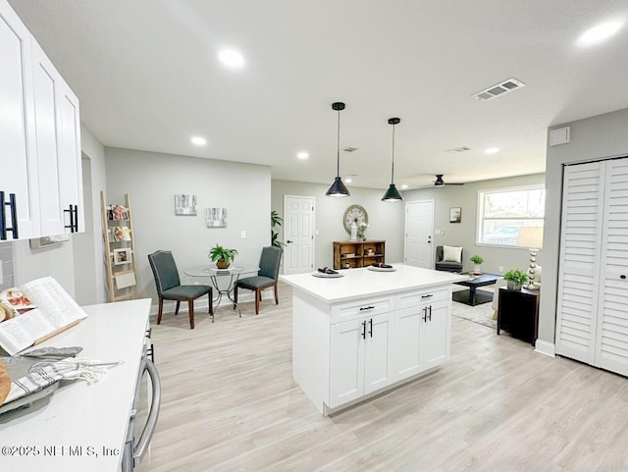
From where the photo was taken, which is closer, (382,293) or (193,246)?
(382,293)

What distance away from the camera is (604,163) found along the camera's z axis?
264 cm

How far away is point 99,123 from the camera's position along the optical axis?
9.67 feet

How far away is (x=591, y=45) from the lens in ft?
5.37

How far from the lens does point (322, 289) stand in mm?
2119

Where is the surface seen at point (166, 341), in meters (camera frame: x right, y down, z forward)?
(-1.76, 1.26, 3.27)

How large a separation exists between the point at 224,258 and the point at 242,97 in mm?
2398

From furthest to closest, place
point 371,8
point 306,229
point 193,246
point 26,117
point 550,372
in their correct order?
point 306,229 → point 193,246 → point 550,372 → point 371,8 → point 26,117

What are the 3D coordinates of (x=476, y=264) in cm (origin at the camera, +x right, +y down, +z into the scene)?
(342, 60, 577)

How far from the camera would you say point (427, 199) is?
8.04 m

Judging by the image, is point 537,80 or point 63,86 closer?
point 63,86

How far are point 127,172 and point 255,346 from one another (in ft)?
10.2

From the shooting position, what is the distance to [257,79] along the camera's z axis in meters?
2.06

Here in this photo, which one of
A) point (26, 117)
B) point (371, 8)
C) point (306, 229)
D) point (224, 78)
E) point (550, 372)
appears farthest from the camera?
point (306, 229)

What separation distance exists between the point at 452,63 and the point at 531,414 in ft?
8.67

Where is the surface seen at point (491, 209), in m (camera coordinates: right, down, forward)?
(4.30, -0.64, 6.66)

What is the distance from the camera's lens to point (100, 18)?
1.46m

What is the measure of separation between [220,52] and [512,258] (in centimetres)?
687

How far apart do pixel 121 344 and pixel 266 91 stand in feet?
6.61

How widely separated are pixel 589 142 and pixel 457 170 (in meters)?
2.69

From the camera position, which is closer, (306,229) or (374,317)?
(374,317)

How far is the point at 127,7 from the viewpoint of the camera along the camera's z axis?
4.52ft

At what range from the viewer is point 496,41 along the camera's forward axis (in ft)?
5.27
